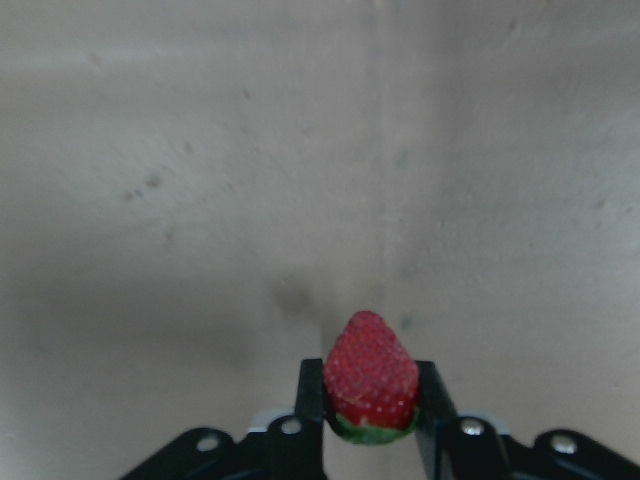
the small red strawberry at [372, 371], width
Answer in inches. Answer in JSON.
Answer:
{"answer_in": 1.1}
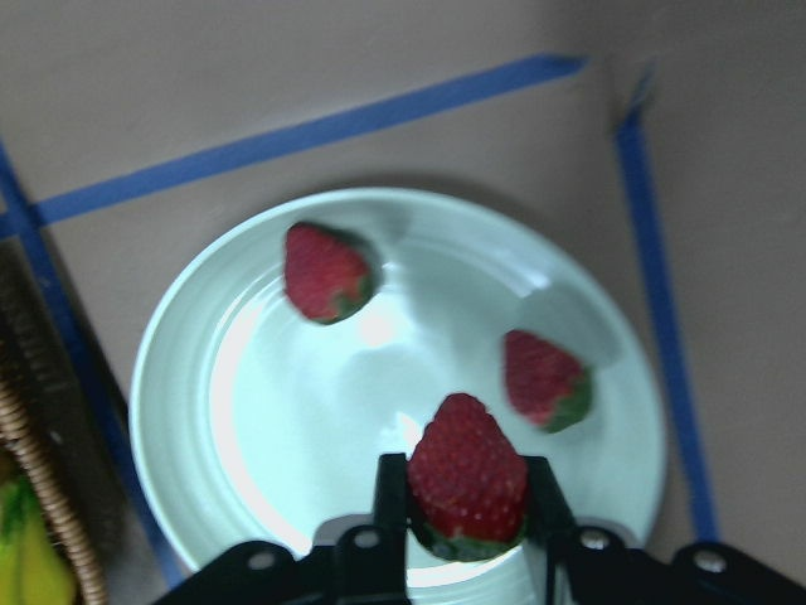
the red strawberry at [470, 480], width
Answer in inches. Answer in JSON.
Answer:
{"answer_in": 1.1}
